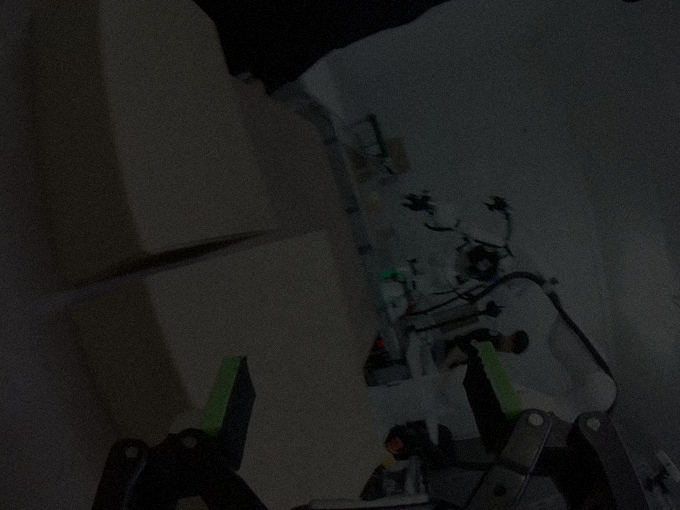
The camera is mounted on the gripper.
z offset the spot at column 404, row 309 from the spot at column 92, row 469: 1.8 meters
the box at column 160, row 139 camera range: 0.2 meters
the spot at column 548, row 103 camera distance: 2.7 meters
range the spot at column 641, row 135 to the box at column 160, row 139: 2.5 meters
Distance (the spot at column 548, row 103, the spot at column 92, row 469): 3.5 meters
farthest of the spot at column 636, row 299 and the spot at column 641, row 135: the spot at column 636, row 299
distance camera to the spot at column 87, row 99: 0.2 meters
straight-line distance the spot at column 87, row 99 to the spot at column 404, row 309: 1.9 meters
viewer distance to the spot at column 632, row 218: 2.1 meters
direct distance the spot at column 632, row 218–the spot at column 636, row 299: 0.6 meters
